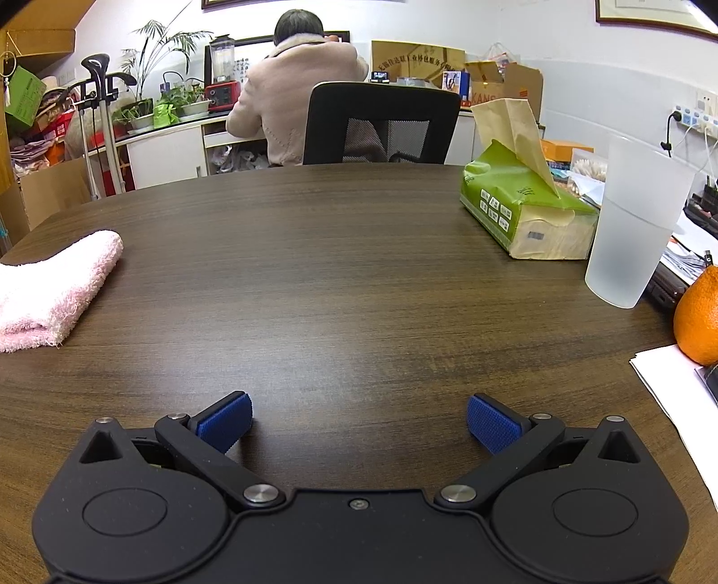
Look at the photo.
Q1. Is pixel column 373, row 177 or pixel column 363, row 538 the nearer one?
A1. Pixel column 363, row 538

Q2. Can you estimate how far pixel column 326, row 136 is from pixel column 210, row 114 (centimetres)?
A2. ~105.0 cm

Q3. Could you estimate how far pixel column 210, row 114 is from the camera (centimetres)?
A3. ~134.3 cm

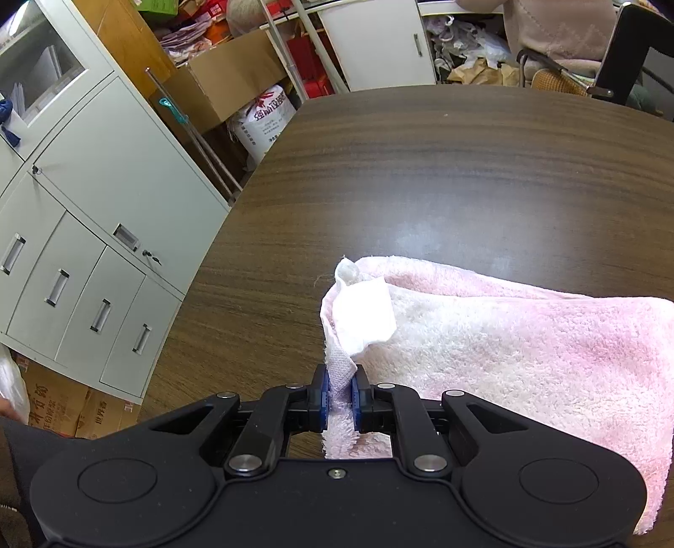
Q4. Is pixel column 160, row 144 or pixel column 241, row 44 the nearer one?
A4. Pixel column 160, row 144

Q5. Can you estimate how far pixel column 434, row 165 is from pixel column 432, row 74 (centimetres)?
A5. ~121.5 cm

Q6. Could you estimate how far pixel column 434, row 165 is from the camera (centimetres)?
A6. ~27.8 cm

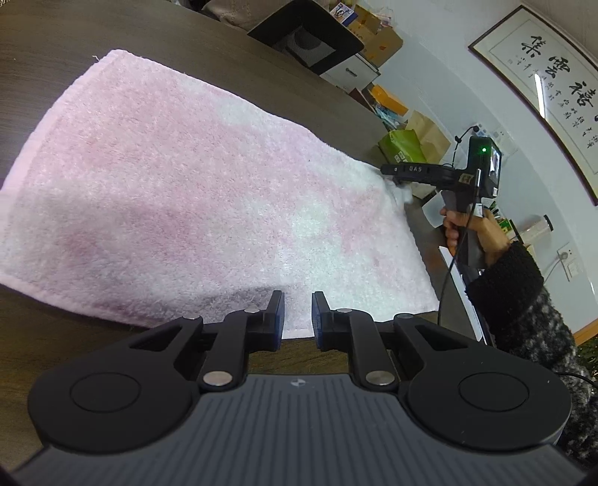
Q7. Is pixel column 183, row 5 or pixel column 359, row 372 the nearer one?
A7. Pixel column 359, row 372

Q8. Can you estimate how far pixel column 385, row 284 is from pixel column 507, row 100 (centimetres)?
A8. ~159.3 cm

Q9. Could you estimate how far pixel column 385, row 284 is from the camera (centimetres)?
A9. ~29.0 cm

